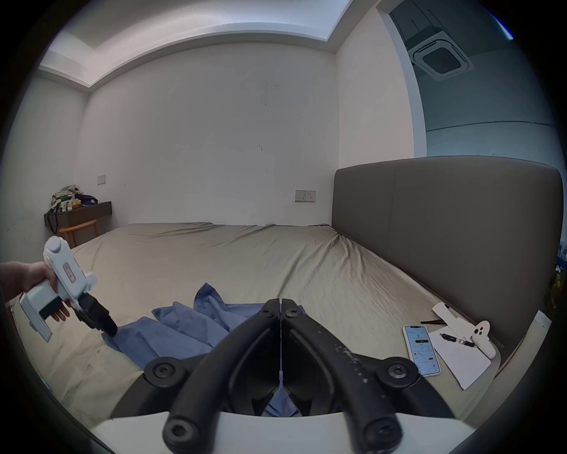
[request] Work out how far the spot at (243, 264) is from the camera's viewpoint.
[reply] 694 millimetres
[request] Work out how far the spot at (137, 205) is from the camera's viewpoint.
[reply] 1203 millimetres
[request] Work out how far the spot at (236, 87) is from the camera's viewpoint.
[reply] 1091 millimetres
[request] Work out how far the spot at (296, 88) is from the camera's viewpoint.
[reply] 1155 millimetres
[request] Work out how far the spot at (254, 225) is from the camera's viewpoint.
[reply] 1359 millimetres
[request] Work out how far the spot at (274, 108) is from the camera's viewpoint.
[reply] 1185 millimetres
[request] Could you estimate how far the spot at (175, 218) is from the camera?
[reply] 1292 millimetres
